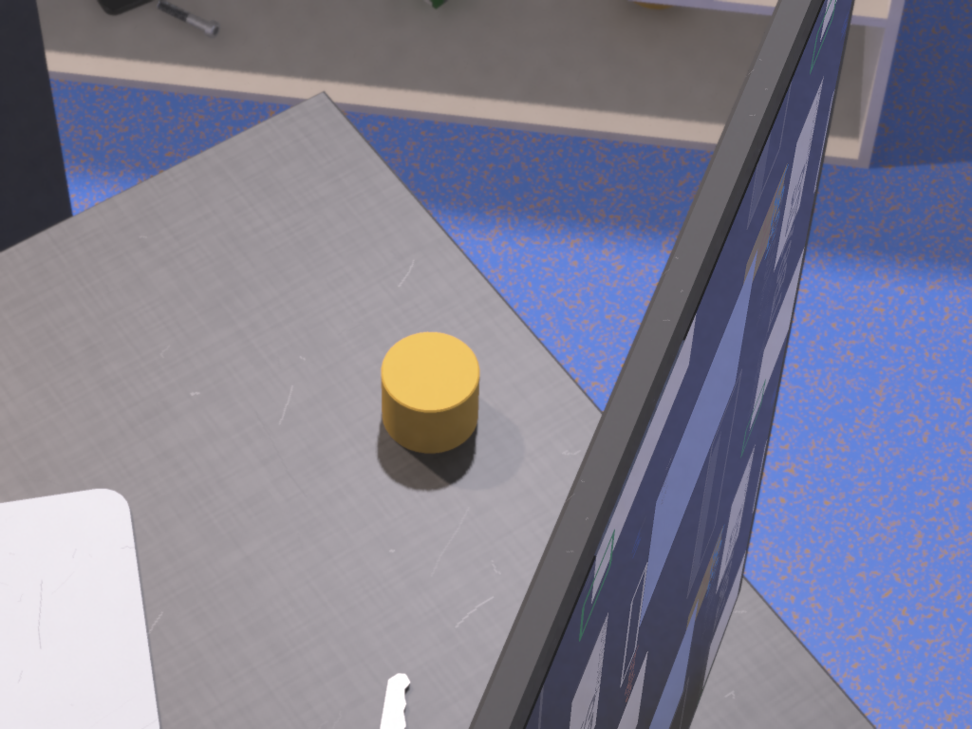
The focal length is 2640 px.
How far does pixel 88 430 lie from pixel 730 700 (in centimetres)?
27.4

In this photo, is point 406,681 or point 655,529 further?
point 406,681

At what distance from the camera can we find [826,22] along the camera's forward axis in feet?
2.02

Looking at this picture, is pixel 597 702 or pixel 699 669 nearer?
pixel 597 702

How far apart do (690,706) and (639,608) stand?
240 millimetres

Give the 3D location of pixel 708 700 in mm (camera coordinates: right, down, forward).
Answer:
(83, 125, 979)

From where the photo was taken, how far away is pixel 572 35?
2.34 meters

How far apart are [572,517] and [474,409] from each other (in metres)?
0.53

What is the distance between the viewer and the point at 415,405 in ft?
3.34

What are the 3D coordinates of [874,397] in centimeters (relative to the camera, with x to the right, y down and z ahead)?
(31.4, 2.6, 213.6)

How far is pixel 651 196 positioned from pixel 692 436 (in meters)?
1.65

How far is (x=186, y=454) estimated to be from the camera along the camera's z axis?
3.405 feet

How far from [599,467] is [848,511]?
5.199 ft

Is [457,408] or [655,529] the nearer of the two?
[655,529]

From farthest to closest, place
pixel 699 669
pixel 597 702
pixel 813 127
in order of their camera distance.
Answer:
pixel 699 669
pixel 813 127
pixel 597 702

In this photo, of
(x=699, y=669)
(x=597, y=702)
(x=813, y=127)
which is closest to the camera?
(x=597, y=702)

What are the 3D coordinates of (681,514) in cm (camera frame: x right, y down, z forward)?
(4.7, 3.6, 63.8)

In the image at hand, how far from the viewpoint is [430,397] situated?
102.0 cm

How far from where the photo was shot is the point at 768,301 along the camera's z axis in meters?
0.68

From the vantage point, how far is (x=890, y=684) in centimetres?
198.3

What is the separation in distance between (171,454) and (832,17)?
1.561 ft

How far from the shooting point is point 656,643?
0.68m

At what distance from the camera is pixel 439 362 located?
40.54 inches
